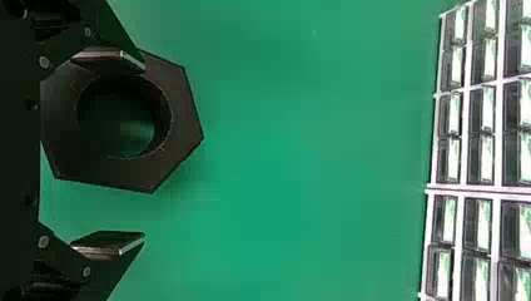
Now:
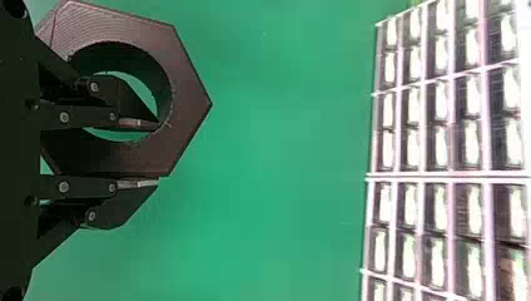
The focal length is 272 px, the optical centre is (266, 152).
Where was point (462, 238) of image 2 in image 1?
out of view
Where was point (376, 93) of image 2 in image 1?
[439, 94]
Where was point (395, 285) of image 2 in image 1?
out of view
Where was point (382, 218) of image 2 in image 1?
[446, 238]
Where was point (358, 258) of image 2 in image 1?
[415, 280]
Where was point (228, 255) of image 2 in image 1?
[274, 271]
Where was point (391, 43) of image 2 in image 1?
[458, 36]
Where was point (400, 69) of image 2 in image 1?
[468, 66]
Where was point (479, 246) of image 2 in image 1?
out of view
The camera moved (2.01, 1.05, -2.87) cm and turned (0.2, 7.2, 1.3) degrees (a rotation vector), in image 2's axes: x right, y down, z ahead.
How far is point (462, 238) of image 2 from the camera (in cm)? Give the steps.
Match in image 1: out of view, so can't triangulate
Estimated depth ≈ 36.8 cm
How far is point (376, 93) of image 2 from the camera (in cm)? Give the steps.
Match in image 1: (439, 94)
Lens distortion: small
Without the rotation = (439, 94) rotated by (-0.2, -7.2, -1.3) degrees = (393, 96)
Disparity in x = 393 − 376 = 17 px
Pixels from centre = 393 − 266 = 127 px
Depth = (focal length × move right − pixels from centre × move ahead) ÷ disparity = (272 × 2.01 − 127 × (-2.87)) ÷ 17 = (546.72 − (-364.49)) ÷ 17 = 911.21 ÷ 17 = 53.6 cm
